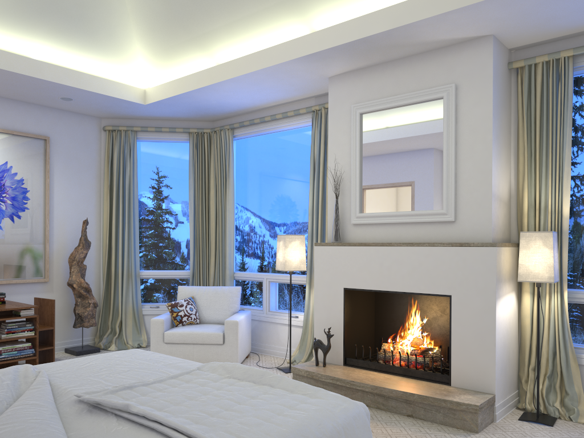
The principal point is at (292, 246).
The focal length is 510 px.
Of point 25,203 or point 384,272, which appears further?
point 25,203

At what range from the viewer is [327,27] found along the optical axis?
3716mm

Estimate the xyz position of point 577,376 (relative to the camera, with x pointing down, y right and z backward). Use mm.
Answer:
(847, 1860, -3290)

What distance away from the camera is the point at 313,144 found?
15.3 feet

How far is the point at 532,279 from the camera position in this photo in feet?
10.4

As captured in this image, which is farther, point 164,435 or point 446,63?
point 446,63

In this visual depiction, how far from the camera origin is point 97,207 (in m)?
5.52

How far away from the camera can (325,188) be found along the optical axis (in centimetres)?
461

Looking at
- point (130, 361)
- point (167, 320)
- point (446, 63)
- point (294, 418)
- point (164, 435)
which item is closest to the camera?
point (164, 435)

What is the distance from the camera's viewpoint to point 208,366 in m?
2.25

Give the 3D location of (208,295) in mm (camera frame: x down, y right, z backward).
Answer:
(476, -811, -4903)

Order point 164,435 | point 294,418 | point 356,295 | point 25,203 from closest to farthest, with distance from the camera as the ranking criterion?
point 164,435
point 294,418
point 356,295
point 25,203

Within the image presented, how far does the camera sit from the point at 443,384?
3419mm

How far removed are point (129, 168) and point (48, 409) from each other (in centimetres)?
420

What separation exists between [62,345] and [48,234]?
116 centimetres

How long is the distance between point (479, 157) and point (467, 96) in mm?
431

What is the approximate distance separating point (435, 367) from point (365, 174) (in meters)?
1.53

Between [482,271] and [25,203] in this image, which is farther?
[25,203]

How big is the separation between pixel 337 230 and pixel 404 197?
604 mm

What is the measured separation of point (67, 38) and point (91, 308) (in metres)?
2.55

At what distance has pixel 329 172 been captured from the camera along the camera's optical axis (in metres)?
4.16

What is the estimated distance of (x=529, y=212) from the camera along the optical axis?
3.48 m

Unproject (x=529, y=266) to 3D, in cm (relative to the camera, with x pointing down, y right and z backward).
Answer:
(13, 149, -318)
